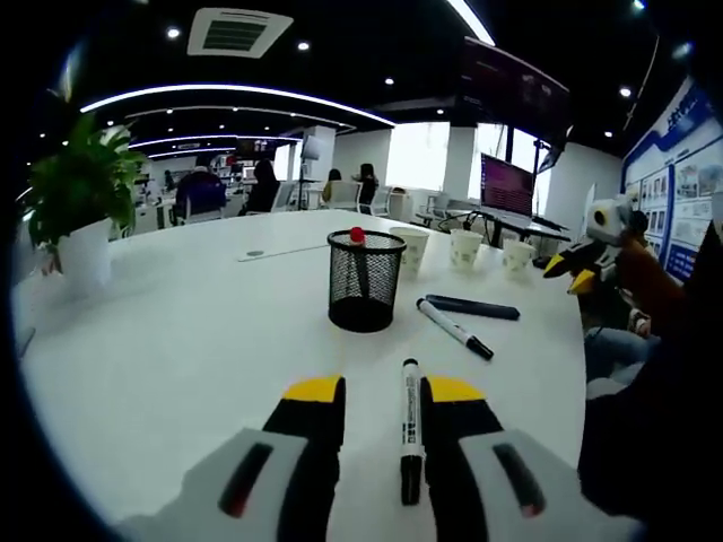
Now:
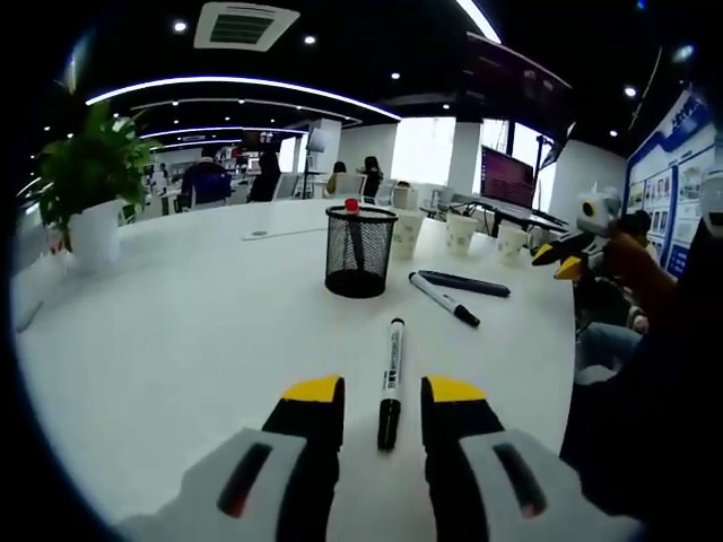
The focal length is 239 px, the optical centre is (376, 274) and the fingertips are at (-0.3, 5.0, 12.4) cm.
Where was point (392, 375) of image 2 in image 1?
[411, 428]
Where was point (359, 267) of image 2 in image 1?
[364, 295]
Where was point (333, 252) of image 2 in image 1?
[337, 281]
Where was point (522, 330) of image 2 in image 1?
[534, 356]
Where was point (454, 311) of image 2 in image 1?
[466, 342]
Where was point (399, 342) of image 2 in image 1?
[414, 388]
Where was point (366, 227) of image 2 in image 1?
[373, 259]
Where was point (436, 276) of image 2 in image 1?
[444, 301]
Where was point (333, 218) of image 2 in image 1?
[337, 248]
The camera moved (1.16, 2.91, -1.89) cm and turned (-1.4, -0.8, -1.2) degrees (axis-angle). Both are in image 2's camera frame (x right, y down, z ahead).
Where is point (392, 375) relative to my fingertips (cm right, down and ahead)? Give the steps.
Match in image 1: (411, 428)
Lens distortion: too large to triangulate
Depth: about 16.3 cm
Right of the camera: about 1.2 cm
Down from the camera: about 7.4 cm
From the fingertips = (right, down, depth) - fingertips = (1.2, 7.4, 16.3) - (-0.3, 5.0, 12.4) = (1.5, 2.4, 3.9) cm
Is that point where the fingertips would close? no
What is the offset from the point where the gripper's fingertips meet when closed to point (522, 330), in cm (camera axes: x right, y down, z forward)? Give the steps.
Match in image 1: (534, 356)
Lens distortion: too large to triangulate
Depth: about 25.2 cm
Right of the camera: about 18.2 cm
Down from the camera: about 7.0 cm
From the fingertips = (right, down, depth) - fingertips = (18.2, 7.0, 25.2) - (-0.3, 5.0, 12.4) = (18.5, 2.0, 12.8) cm
Is that point where the fingertips would close? no
